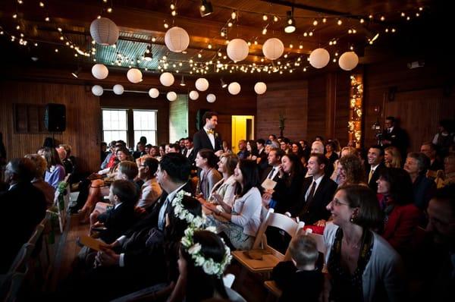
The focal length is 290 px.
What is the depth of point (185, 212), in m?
1.805
